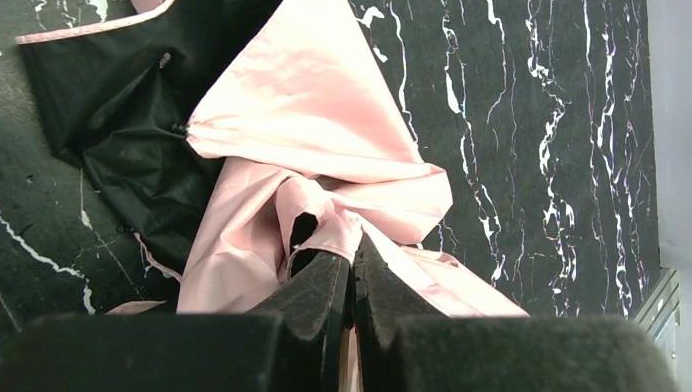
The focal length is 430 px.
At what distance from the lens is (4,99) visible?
14.2 centimetres

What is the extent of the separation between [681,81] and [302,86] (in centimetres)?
50.2

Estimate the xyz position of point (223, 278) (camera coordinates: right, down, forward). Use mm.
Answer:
(-41, 28, 146)

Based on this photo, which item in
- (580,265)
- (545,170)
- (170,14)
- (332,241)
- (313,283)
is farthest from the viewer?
(580,265)

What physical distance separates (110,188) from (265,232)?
0.06 metres

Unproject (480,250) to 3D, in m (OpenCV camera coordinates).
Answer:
(0.097, 0.039, 0.309)

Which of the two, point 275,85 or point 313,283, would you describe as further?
point 275,85

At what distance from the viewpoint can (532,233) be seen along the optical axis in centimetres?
35.0

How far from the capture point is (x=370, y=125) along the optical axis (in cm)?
19.9

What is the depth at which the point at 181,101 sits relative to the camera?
0.16m

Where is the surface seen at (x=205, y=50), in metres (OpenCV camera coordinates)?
(-0.052, -0.054, 0.159)

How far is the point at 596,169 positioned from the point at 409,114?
0.863ft

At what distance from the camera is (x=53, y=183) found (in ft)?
0.50

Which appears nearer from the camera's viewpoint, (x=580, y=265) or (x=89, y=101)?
(x=89, y=101)

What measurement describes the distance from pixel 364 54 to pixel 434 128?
0.319 ft

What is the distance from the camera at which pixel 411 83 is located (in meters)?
0.25

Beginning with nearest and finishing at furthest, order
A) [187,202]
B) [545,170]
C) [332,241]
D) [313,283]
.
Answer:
[313,283] < [332,241] < [187,202] < [545,170]

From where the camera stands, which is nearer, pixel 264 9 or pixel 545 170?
pixel 264 9

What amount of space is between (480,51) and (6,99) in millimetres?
258

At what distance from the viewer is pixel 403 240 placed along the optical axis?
0.20 metres

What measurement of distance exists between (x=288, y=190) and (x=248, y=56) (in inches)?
2.06

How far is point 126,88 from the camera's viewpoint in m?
0.15

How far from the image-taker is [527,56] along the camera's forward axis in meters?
0.32
